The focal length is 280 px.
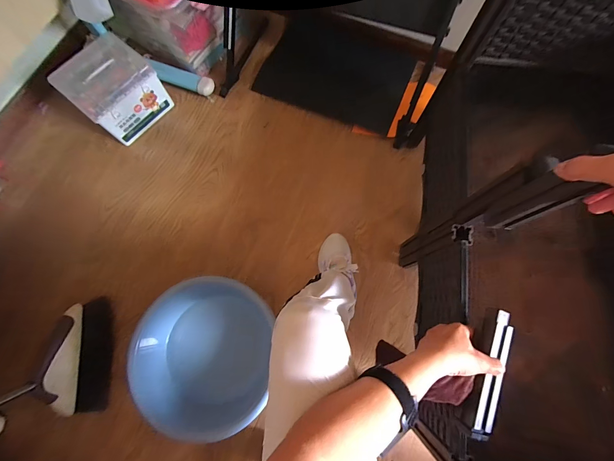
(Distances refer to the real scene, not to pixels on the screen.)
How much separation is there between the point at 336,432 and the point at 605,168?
0.359 meters

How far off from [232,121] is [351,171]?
467mm

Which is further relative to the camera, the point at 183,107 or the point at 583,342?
the point at 183,107

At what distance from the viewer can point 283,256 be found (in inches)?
34.23

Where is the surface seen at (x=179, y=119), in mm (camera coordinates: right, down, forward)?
(-465, -402, 1013)

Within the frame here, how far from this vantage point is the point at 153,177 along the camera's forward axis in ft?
3.112

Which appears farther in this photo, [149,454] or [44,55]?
[44,55]

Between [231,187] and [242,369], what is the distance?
54.6cm

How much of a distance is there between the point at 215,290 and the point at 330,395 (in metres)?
0.473

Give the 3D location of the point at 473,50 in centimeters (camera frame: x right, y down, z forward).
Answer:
(34.9, -37.7, 58.4)

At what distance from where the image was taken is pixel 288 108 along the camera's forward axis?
101.4cm

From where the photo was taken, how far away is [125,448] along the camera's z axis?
0.721 m

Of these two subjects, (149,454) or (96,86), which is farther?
(96,86)

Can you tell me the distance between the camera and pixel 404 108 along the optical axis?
3.238 ft

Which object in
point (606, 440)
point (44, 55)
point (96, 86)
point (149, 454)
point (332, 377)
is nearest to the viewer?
point (332, 377)

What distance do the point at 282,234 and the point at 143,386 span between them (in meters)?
0.520

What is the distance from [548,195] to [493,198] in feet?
0.256

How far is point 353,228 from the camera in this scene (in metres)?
0.897

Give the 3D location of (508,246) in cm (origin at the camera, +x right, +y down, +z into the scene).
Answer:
(47.9, 3.7, 66.2)

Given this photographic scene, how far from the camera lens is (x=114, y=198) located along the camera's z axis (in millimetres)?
900

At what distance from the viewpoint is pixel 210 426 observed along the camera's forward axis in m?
0.626

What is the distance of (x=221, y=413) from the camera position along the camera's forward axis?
2.113ft

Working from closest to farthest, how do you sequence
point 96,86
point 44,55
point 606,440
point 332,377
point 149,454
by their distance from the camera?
point 332,377, point 606,440, point 149,454, point 96,86, point 44,55
